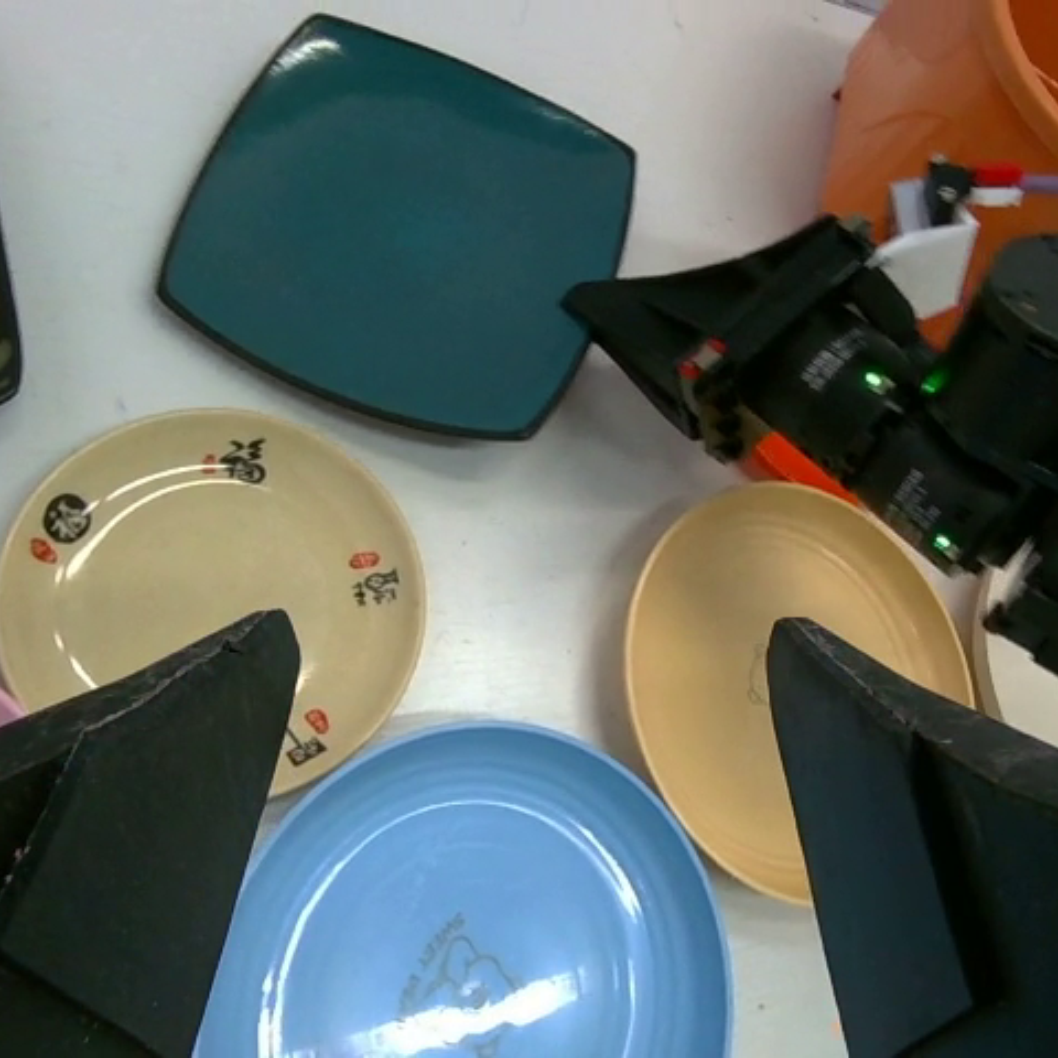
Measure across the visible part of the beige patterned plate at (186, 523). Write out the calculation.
Actual size: about 15.1 cm
Opposite edges: (19, 516), (418, 656)
Size in the image = sqrt((418 - 19)^2 + (656 - 516)^2) = 423 px
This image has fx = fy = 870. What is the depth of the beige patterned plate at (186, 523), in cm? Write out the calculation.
Distance from the camera = focal length * actual size / size in the image = 870 * 15.1 / 423 = 31.1 cm
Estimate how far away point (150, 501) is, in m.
0.33
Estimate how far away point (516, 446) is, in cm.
40.8
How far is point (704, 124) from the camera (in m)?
0.53
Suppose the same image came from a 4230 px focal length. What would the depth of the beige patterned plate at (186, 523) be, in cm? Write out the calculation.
Distance from the camera = focal length * actual size / size in the image = 4230 * 15.1 / 423 = 151.0 cm
